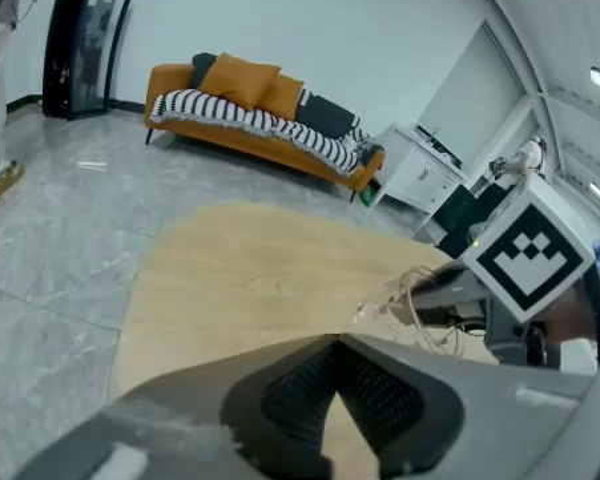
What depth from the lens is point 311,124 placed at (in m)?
1.51

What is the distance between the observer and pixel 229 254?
0.997 feet

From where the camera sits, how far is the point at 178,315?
0.708 ft

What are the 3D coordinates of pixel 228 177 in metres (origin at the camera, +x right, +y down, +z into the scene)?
(-0.457, -0.387, 1.213)

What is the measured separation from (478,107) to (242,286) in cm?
299.2

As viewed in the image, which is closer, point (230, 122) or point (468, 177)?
point (230, 122)

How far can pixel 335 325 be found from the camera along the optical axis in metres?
0.28

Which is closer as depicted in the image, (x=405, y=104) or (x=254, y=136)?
(x=254, y=136)

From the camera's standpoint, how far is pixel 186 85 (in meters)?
1.15

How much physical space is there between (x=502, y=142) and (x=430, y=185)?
5.270 feet

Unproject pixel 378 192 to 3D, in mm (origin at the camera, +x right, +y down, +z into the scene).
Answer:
(735, -454, 1760)

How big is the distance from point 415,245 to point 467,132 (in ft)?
8.13

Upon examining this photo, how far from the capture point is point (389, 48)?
115.4 cm

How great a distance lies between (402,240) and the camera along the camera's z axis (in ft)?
1.88

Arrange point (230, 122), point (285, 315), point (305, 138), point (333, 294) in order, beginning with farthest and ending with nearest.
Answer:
1. point (305, 138)
2. point (230, 122)
3. point (333, 294)
4. point (285, 315)

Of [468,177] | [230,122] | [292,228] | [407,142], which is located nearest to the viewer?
[292,228]

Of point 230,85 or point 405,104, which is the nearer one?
point 230,85

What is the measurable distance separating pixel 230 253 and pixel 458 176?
2.31 meters

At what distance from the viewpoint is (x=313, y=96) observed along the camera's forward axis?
1.43 meters

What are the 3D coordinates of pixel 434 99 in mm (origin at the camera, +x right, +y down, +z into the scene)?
(1355, -1483, 1517)

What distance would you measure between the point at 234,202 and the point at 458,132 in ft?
9.03

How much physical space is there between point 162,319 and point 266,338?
0.405ft

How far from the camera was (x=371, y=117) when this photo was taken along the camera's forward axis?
1.60 meters
